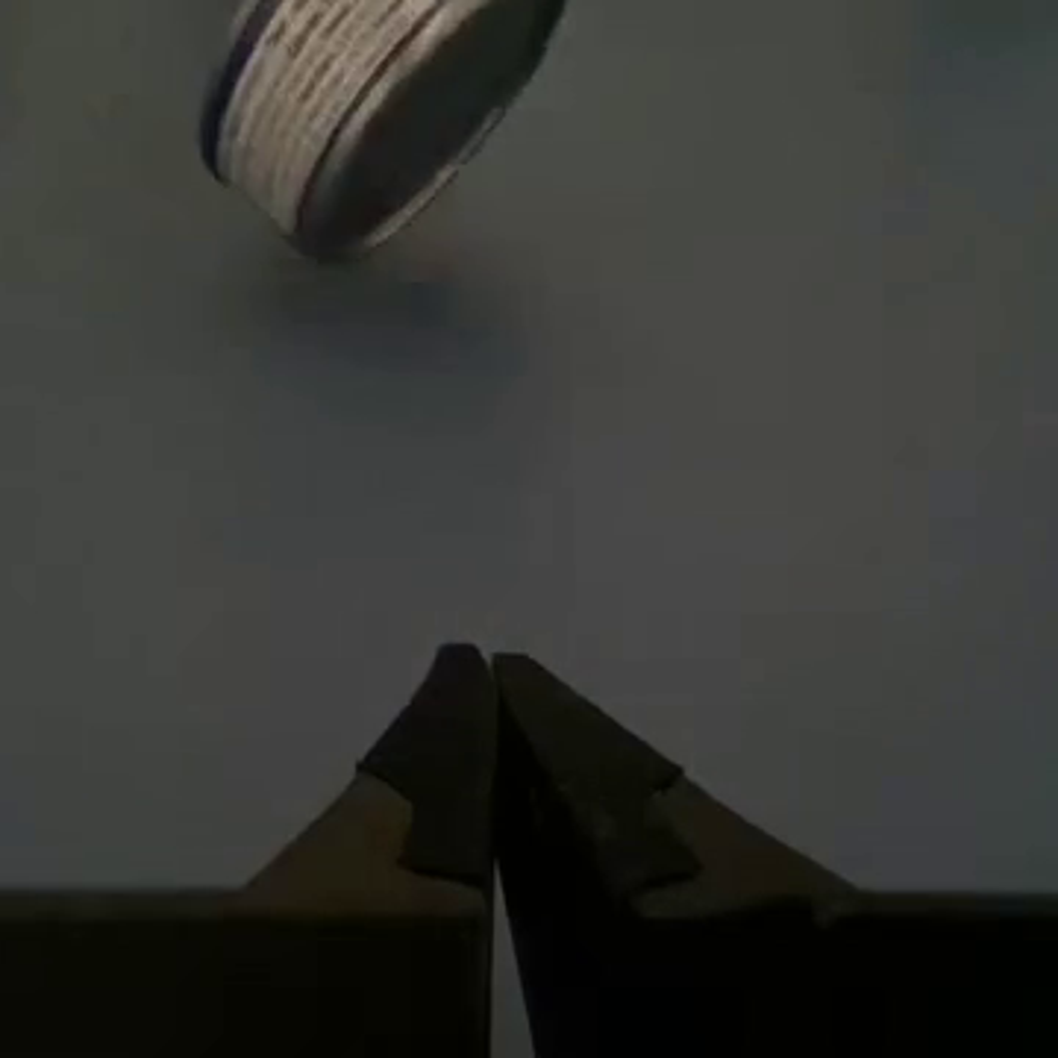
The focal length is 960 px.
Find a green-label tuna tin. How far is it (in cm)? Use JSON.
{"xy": [362, 89], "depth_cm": 18.3}
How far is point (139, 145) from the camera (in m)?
0.308
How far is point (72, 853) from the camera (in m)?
0.139
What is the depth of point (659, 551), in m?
0.181
